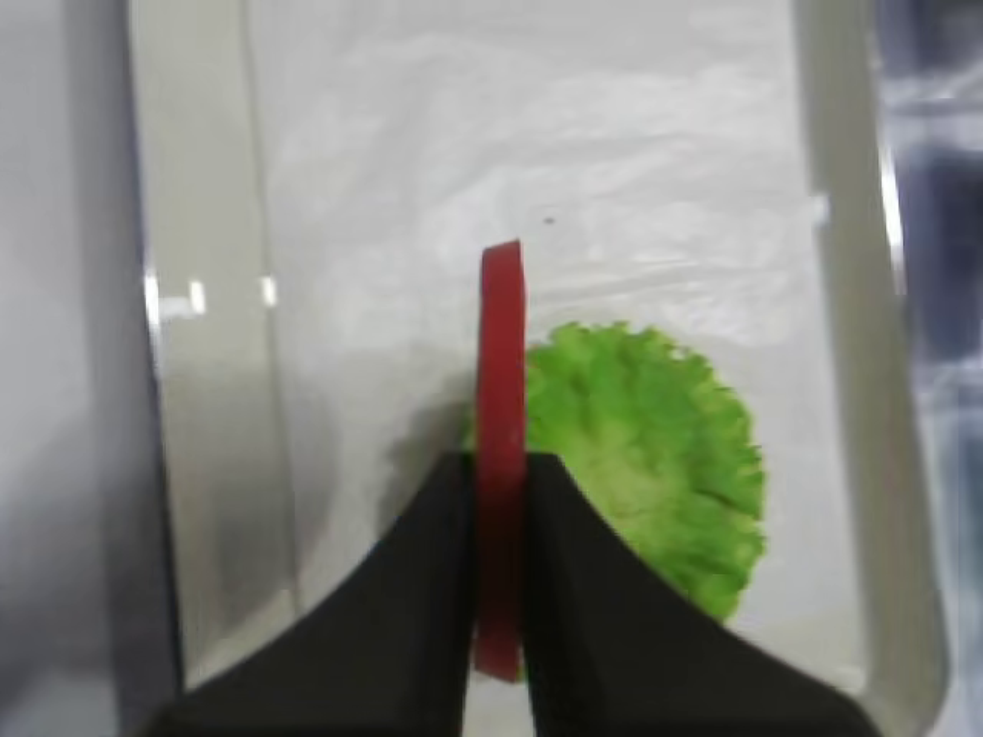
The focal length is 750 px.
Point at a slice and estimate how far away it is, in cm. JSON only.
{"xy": [499, 386], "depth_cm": 11.3}
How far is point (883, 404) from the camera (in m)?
0.280
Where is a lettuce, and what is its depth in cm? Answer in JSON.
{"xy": [653, 452], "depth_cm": 24.8}
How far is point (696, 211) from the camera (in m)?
0.276
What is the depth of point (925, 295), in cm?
30.0
